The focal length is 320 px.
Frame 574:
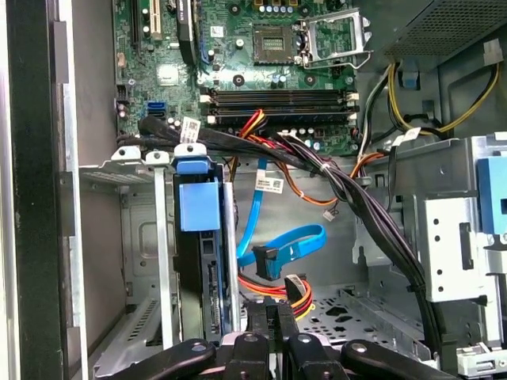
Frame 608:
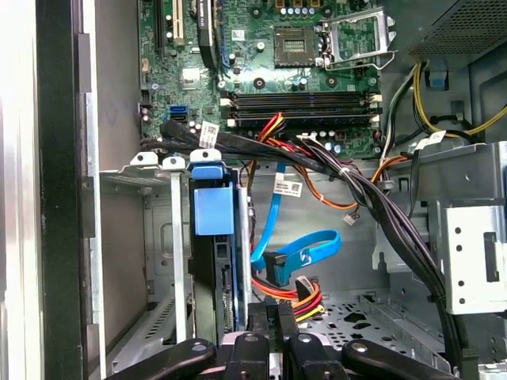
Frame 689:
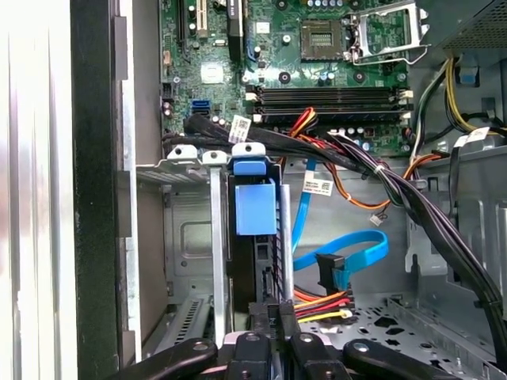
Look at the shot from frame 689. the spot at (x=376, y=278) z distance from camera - 12.7 inches.
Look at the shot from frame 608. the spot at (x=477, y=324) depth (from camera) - 7.7 inches.
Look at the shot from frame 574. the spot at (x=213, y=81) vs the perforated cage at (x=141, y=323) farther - The spot at (x=213, y=81).
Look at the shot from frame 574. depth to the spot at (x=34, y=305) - 5.7 inches.
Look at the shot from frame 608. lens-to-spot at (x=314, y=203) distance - 13.3 inches.
